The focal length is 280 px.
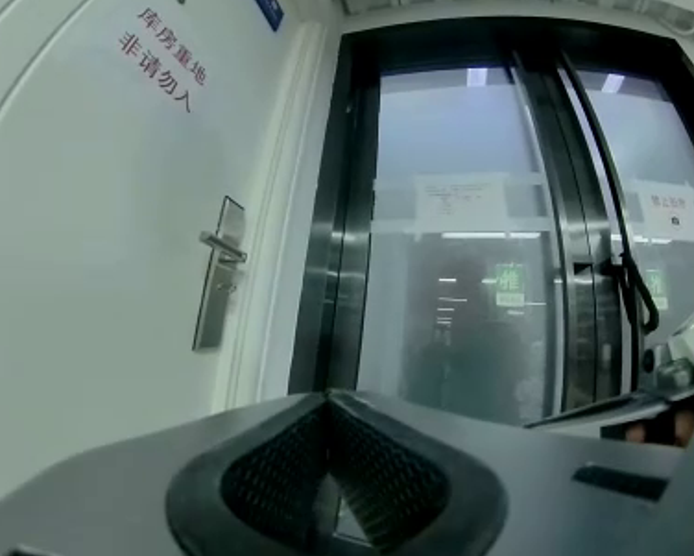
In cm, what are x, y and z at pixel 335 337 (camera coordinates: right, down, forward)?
(-4.0, 20.7, 96.7)

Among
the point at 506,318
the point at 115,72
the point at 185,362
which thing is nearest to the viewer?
the point at 115,72

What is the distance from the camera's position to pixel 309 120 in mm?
817

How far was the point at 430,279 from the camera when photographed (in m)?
0.934

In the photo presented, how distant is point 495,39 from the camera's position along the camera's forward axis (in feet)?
3.389

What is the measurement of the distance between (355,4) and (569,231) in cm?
159.8

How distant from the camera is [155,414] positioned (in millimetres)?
407

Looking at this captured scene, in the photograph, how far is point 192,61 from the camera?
41.3cm

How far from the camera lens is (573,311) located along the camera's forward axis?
754 millimetres

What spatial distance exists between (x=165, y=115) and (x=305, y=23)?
85.2 cm

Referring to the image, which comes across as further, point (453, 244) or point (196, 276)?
point (453, 244)

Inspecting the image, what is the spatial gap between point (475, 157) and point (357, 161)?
472 millimetres

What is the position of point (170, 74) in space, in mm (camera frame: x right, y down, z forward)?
(-316, -370, 373)

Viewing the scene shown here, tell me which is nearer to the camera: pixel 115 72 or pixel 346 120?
pixel 115 72

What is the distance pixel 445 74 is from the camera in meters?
1.113

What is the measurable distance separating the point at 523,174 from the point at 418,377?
32.05 inches

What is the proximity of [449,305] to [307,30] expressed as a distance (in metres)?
1.140

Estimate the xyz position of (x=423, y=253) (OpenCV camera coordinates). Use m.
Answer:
(0.268, -0.082, 0.959)

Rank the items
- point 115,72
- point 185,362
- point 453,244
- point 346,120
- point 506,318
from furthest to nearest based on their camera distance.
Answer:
point 346,120 → point 453,244 → point 506,318 → point 185,362 → point 115,72

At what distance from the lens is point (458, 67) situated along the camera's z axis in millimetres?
1098

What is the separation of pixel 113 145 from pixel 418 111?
3.823 feet

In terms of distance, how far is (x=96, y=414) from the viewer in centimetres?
29.9

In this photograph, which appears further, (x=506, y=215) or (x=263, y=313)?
(x=506, y=215)
